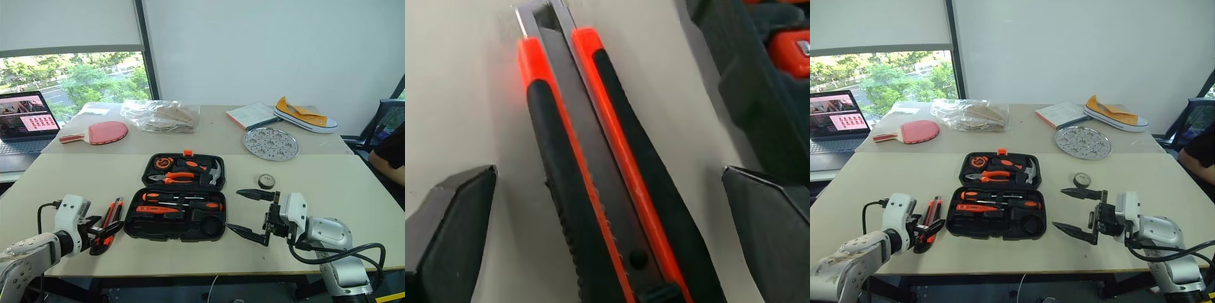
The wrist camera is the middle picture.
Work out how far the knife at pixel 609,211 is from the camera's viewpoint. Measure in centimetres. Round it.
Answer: It's 9 centimetres away.
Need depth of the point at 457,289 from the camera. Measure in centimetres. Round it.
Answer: Around 7 centimetres.
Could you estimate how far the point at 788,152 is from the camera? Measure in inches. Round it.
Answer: It's roughly 4 inches from the lens.
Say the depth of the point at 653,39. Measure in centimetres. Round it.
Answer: I'd estimate 13 centimetres.
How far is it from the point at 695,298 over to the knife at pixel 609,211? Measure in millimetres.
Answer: I'd say 30 millimetres.
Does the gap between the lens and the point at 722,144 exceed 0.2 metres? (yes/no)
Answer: No
